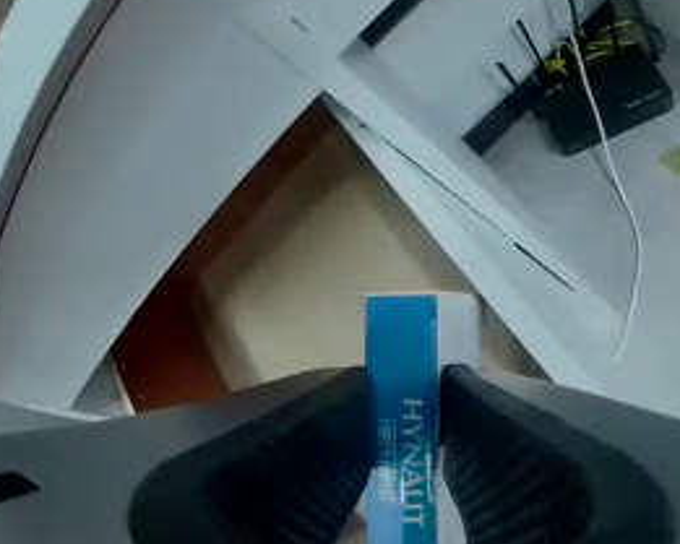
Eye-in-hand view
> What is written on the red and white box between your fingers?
The box is blue and white, not red and white, and its large lettering looks like "HYNAUT".
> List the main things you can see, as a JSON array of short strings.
["blue and white box", "black gripper fingers", "open drawer", "black router", "white cable", "yellow cables"]
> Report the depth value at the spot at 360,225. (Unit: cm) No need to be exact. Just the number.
33
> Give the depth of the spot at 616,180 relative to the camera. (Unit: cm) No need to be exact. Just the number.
67
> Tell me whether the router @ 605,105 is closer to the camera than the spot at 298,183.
No
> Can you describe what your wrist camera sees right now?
My gripper is holding a blue and white box with lettering on it, above what looks like an open drawer with a pale bottom and reddish-brown sides. Around it are white surfaces, and a black router with antennas and a white cable is at the upper right.
